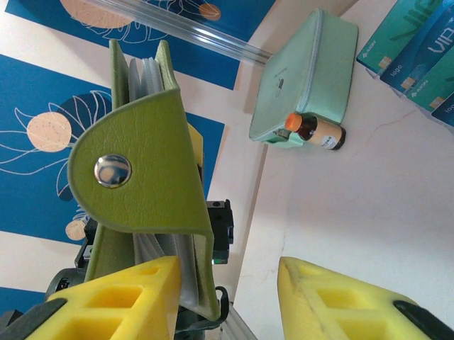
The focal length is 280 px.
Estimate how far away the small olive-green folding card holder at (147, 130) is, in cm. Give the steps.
Physical span ≈ 3.6 cm
Edge pixels: (72, 190), (199, 176)
Span in the image = √((199 − 72)² + (190 − 176)²) = 128 px
Distance = focal length × physical span / span in the image = 280 × 3.6 / 128 = 7.9 cm
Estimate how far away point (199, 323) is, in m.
0.225
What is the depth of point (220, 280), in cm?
77.7
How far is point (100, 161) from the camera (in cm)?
7.9
